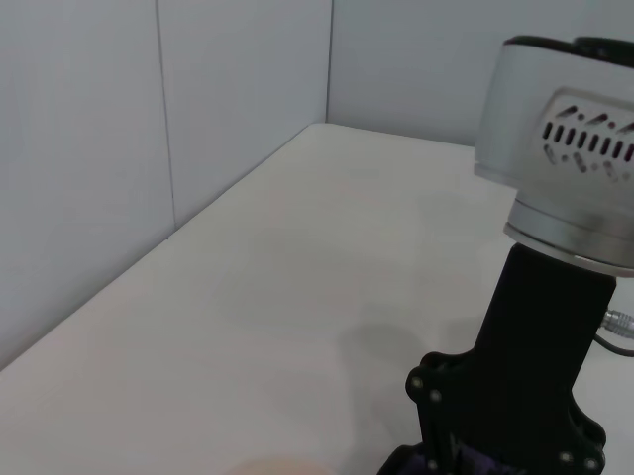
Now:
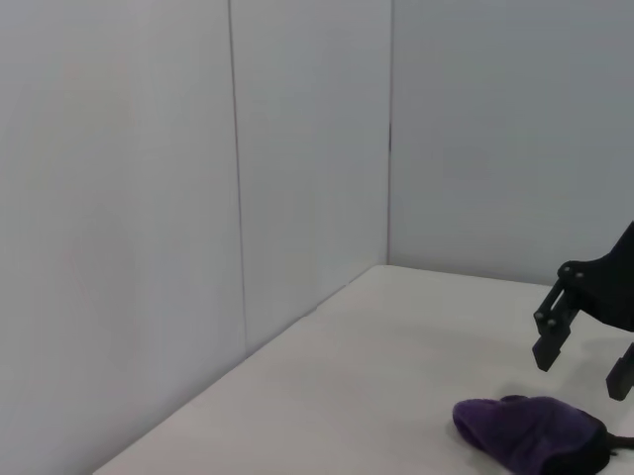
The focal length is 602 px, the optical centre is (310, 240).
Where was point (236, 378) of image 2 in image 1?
[163, 255]
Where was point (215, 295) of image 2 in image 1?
[135, 163]
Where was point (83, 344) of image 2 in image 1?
out of view
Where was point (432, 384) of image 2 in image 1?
[375, 260]
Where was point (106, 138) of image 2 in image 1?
out of view
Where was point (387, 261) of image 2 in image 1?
[326, 119]
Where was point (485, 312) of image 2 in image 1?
[429, 179]
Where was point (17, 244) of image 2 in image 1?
out of view
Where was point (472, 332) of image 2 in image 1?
[415, 202]
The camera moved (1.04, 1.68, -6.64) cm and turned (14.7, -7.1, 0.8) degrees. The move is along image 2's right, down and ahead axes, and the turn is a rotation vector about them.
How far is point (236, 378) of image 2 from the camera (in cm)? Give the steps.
In image 1: (163, 255)
Lens distortion: small
Without the rotation = (163, 255) rotated by (-14.7, 7.1, -0.8) degrees = (238, 414)
Shift in y = 414 − 378 = 36 px
Pixels from centre = 414 − 240 = 174 px
Depth = (focal length × move down − pixels from centre × move ahead) ÷ shift = (602 × 1.68 − 174 × (-6.64)) ÷ 36 = (1011.36 − (-1155.36)) ÷ 36 = 2166.72 ÷ 36 = 60.2 cm
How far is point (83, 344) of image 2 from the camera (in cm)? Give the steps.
In image 1: out of view, so can't triangulate
Depth ≈ 45.6 cm
